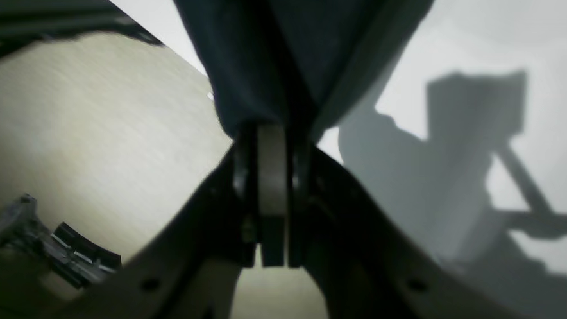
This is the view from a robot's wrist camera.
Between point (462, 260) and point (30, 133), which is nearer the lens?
point (462, 260)

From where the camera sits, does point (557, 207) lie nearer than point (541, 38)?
Nope

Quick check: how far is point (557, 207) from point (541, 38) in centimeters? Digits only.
9.2

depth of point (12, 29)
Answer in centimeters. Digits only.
24.6

